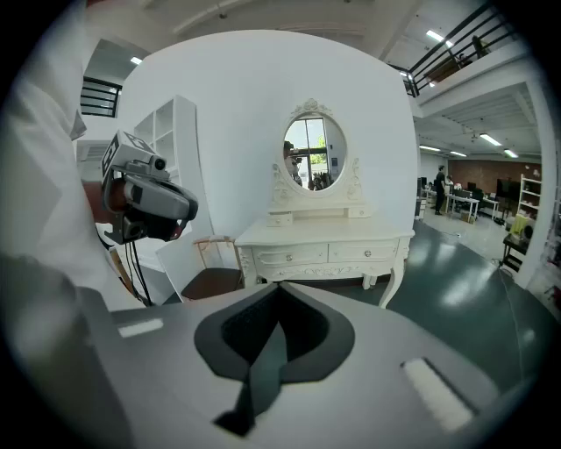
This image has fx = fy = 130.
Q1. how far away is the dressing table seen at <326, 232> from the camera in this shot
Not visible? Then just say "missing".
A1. 69.5 centimeters

